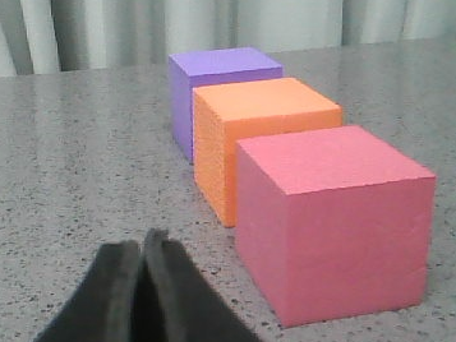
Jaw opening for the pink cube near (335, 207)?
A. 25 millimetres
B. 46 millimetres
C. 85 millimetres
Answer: C.
